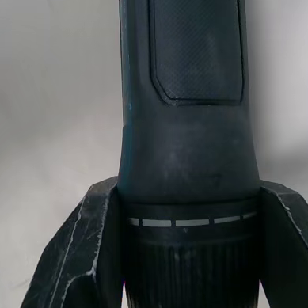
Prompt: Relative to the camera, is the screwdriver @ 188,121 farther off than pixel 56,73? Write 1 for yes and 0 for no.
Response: 0

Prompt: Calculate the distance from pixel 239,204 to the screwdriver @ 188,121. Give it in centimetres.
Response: 2.4

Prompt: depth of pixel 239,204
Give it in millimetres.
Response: 76

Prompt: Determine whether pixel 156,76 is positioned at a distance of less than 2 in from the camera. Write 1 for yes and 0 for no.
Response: 0

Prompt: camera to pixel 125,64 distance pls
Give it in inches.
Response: 3.2

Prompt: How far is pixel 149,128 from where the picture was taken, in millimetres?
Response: 76

